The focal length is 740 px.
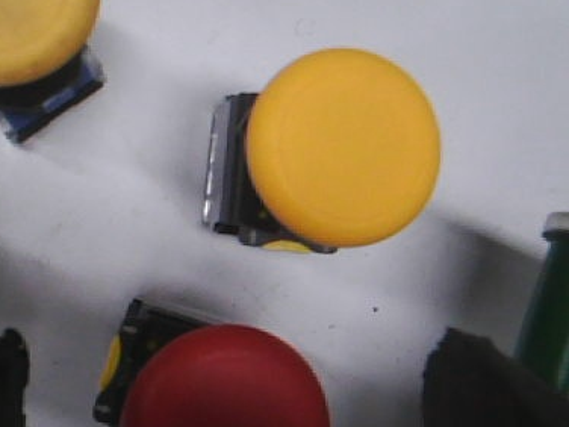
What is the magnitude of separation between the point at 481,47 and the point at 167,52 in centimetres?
9.8

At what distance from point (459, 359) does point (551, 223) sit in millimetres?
73

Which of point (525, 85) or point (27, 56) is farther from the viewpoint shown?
point (525, 85)

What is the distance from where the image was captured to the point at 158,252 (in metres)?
0.206

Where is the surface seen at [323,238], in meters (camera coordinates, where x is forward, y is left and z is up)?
(0.143, -0.007, -0.005)

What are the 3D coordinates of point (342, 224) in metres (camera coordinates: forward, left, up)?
(0.142, -0.011, -0.002)

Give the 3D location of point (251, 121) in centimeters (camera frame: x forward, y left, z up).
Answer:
(14.1, 0.6, 1.7)

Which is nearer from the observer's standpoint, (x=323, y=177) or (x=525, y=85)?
(x=323, y=177)

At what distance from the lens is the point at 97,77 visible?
0.184 m

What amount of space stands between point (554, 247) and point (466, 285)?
6.0 centimetres

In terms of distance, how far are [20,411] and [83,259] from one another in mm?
87

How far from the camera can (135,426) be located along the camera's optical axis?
130mm

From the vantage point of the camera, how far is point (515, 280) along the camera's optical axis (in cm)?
23.5

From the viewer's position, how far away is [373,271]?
223mm

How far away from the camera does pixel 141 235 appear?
0.672 ft

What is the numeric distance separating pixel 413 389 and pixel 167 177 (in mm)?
97

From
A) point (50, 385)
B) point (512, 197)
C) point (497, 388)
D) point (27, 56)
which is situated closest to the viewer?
point (497, 388)

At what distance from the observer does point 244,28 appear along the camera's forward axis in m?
0.215

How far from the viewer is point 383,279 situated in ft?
0.734

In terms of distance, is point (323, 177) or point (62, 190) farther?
point (62, 190)

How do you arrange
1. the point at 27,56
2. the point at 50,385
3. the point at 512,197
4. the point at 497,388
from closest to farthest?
the point at 497,388
the point at 27,56
the point at 50,385
the point at 512,197

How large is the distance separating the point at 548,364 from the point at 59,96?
0.125 metres

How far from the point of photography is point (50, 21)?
12.8 cm
